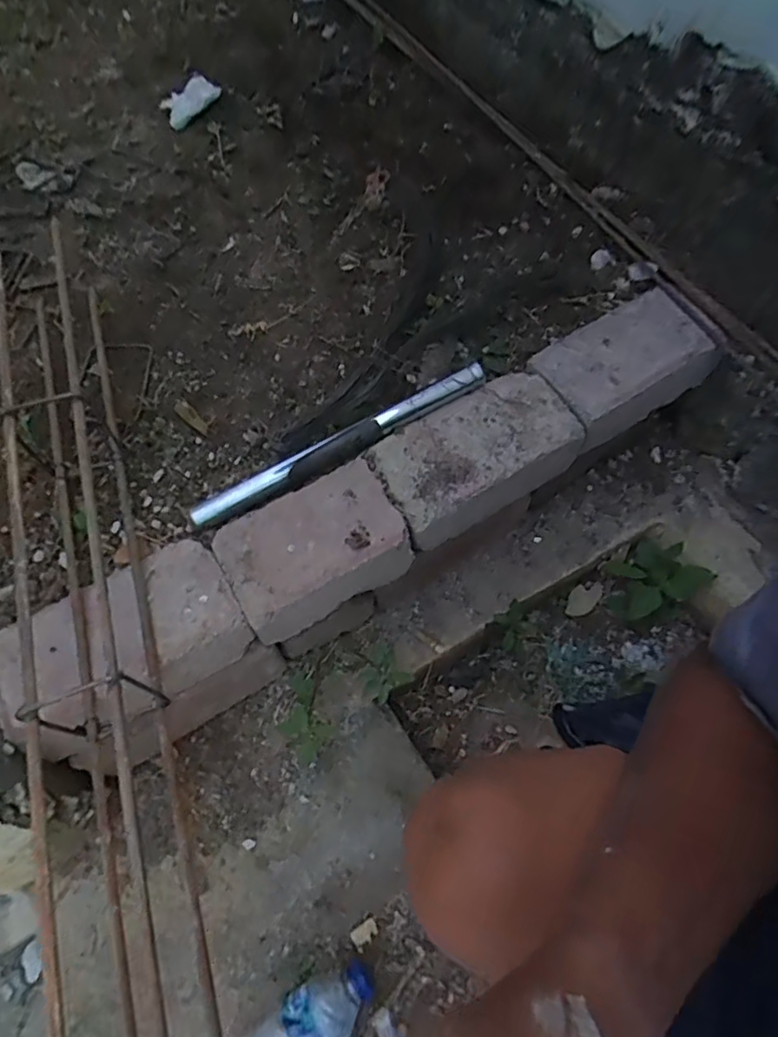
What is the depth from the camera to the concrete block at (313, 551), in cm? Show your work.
Edges: (234, 595), (399, 511)
Physical span parallel to the image plane ≈ 18.5 cm
Span in the image = sqrt((399 - 234)^2 + (595 - 511)^2) = 185 px
Focal length ≈ 600 px
Distance from the camera = focal length * physical span / span in the image = 600 * 18.5 / 185 = 60.0 cm
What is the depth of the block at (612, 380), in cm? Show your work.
Edges: (564, 402), (693, 320)
Physical span parallel to the image plane ≈ 17.1 cm
Span in the image = sqrt((693 - 564)^2 + (402 - 320)^2) = 153 px
Distance from the camera = focal length * physical span / span in the image = 600 * 17.1 / 153 = 67.1 cm
